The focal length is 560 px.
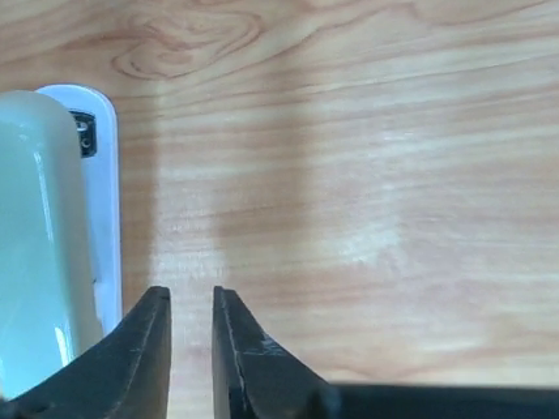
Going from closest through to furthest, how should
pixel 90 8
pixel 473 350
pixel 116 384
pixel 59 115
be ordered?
1. pixel 116 384
2. pixel 59 115
3. pixel 90 8
4. pixel 473 350

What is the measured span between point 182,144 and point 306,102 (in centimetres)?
3.9

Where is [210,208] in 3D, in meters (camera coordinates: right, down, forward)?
(-0.022, 0.000, 0.176)

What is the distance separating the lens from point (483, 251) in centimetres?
17.7

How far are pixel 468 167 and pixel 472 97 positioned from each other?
0.065 feet

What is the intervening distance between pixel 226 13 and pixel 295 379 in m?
0.114

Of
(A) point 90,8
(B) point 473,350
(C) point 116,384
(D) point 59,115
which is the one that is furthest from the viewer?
(B) point 473,350

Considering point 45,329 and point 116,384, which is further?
point 45,329

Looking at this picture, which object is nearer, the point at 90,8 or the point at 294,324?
the point at 90,8

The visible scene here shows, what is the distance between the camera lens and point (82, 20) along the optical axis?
165 millimetres

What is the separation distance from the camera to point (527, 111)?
168mm

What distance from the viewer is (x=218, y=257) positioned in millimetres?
180

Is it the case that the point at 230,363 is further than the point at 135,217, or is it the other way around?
the point at 135,217

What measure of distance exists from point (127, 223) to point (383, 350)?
0.092 m

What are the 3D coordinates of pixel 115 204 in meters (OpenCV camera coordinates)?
(-0.052, -0.002, 0.173)

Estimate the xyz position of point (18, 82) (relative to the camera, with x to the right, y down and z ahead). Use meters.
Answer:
(-0.083, -0.041, 0.169)

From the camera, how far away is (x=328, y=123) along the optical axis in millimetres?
170

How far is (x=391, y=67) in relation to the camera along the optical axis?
166 millimetres

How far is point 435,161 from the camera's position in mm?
172

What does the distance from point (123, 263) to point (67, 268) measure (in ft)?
0.151

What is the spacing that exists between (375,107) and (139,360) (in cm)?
10.7

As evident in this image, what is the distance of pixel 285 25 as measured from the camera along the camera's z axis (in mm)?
164

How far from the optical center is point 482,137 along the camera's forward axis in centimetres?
17.0
